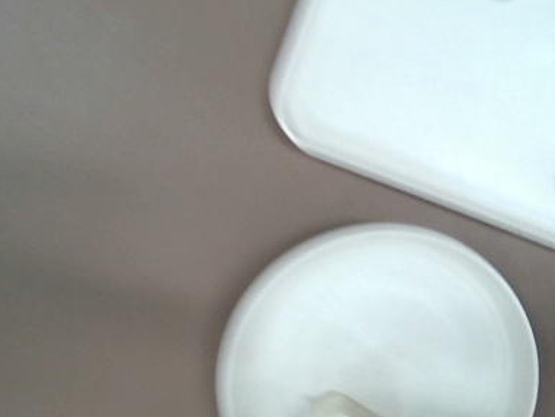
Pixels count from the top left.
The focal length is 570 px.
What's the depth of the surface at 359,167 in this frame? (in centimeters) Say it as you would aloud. thirty-five centimetres
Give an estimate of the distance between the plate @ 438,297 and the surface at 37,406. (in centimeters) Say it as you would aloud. twenty-seven centimetres
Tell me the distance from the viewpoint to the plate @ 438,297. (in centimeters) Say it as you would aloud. thirty-five centimetres
